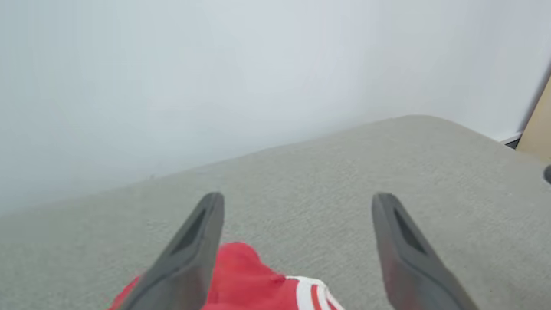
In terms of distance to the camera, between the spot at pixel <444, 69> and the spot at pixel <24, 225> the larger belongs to the spot at pixel <444, 69>.
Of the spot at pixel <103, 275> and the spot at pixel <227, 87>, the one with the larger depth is the spot at pixel <227, 87>.
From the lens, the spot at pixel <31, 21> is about 36.4 cm away.
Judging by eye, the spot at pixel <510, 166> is 45.9 cm from the camera.
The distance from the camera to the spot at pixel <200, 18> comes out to 45.7 cm.
